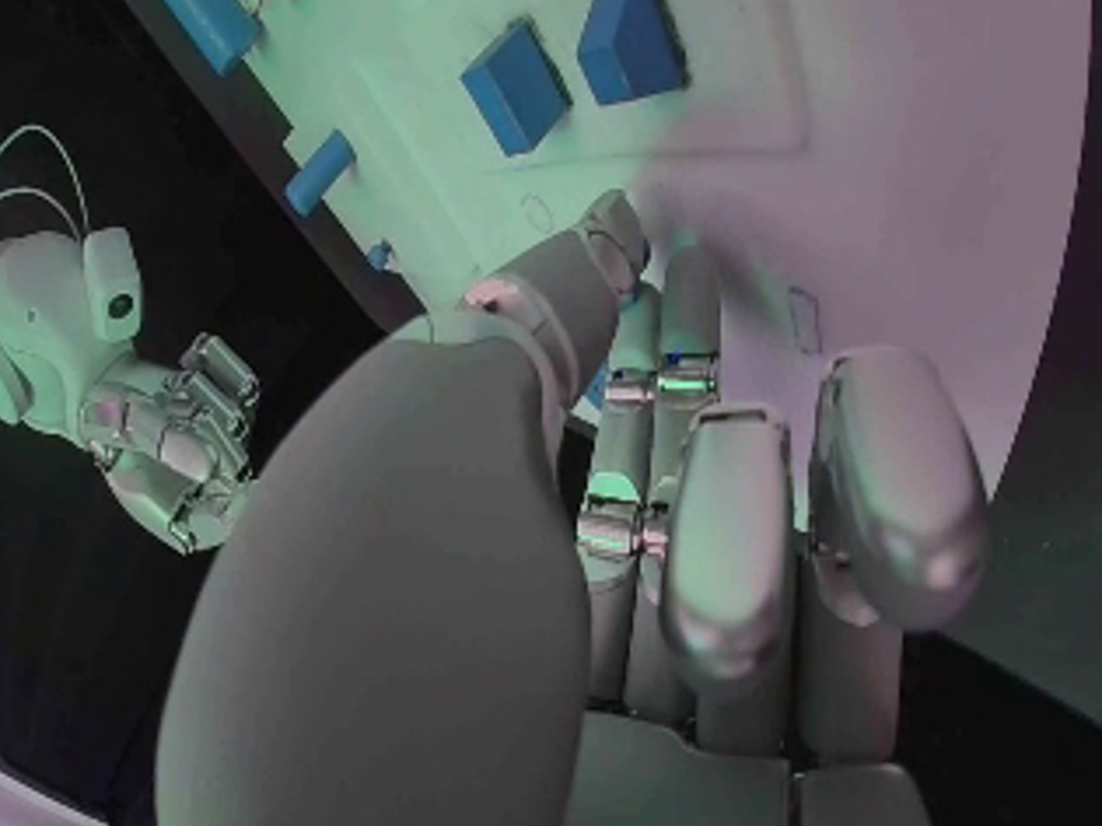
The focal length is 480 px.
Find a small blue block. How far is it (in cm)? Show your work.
Pixel: (512, 82)
Edges: (491, 47), (545, 137)
Apparent size = sqrt((545 - 491)^2 + (137 - 47)^2) = 105 px
Real size ≈ 2.2 cm
Distance from the camera = focal length * real size / apparent size = 480 * 2.2 / 105 = 10.1 cm
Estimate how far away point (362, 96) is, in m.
0.186
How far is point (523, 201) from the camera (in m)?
0.174
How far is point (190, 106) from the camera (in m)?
0.510
